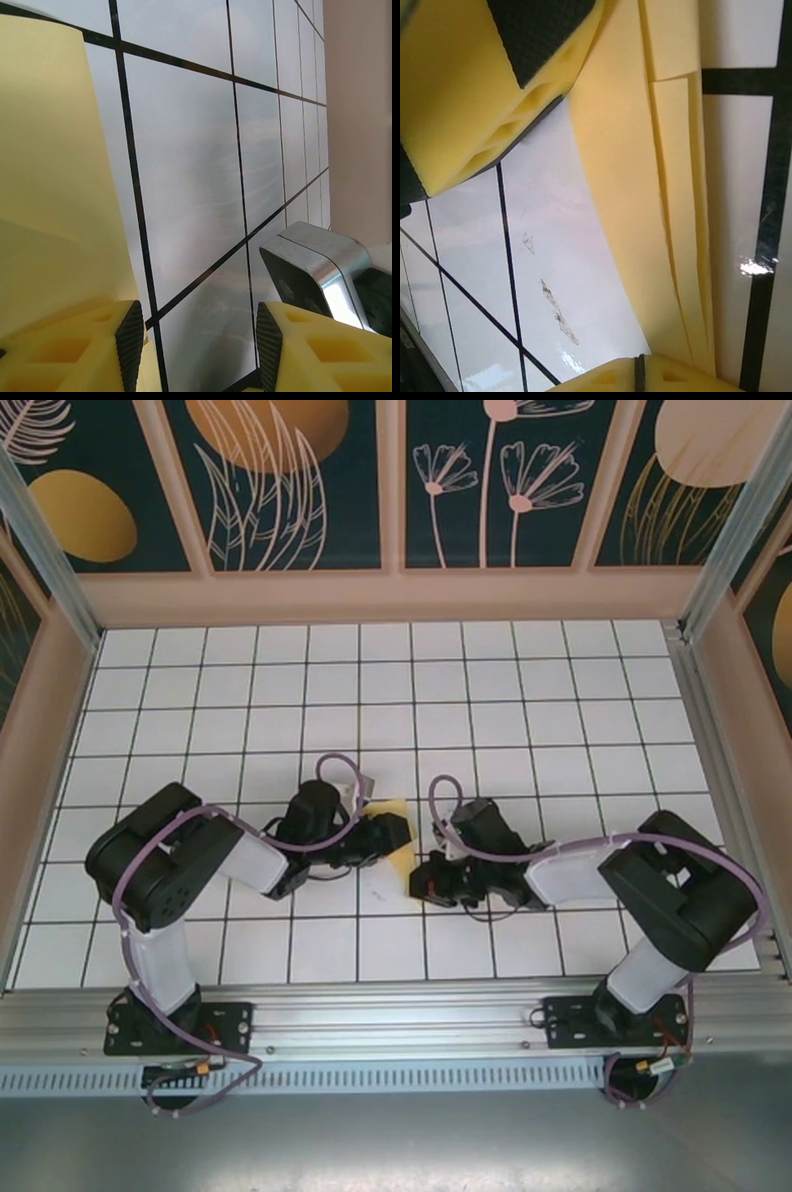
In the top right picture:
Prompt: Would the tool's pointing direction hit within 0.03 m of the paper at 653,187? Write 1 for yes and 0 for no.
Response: 0

